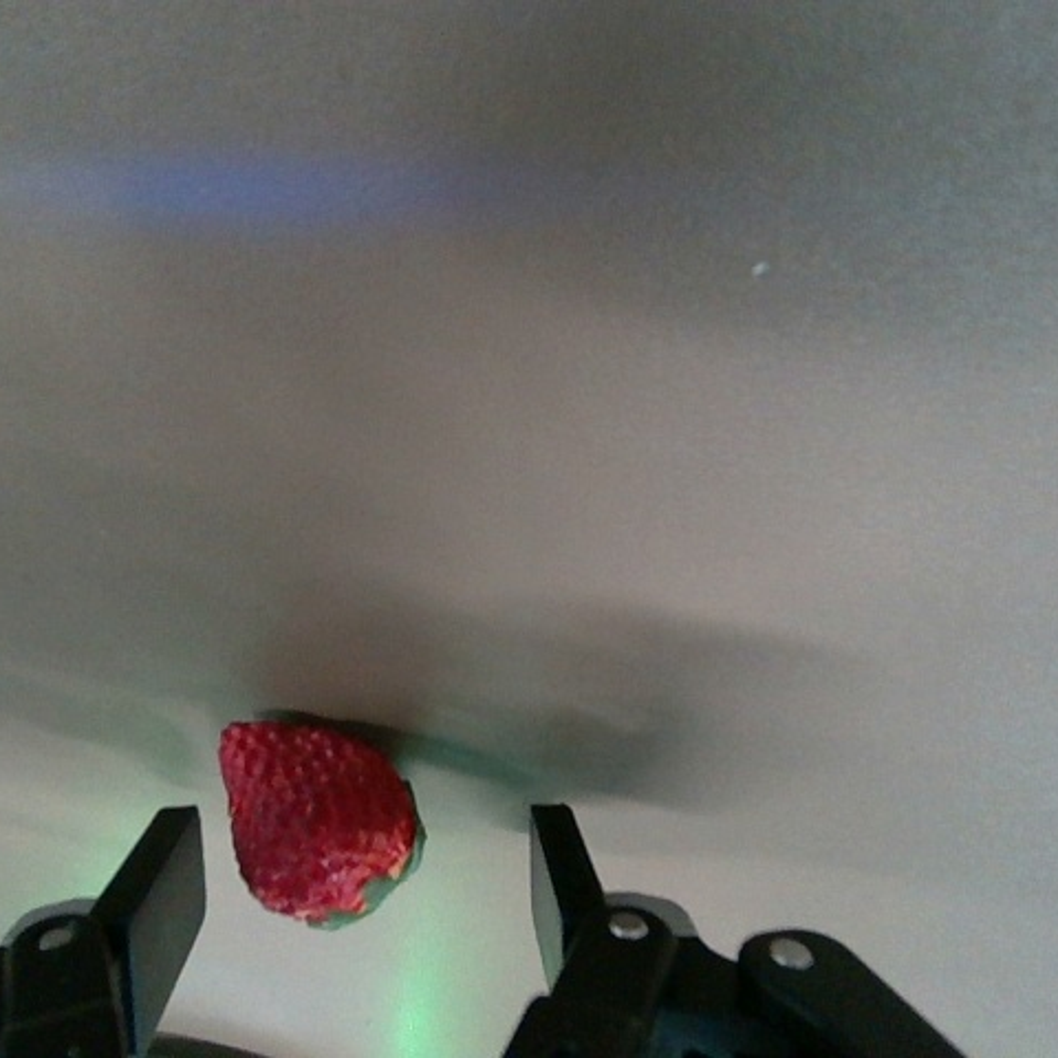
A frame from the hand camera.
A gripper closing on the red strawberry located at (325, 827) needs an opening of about 3.0 centimeters.
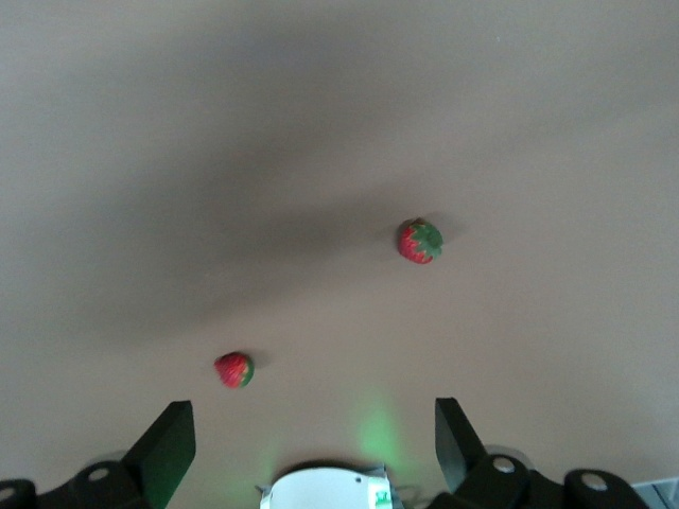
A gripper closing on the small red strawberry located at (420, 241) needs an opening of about 3.4 centimeters.
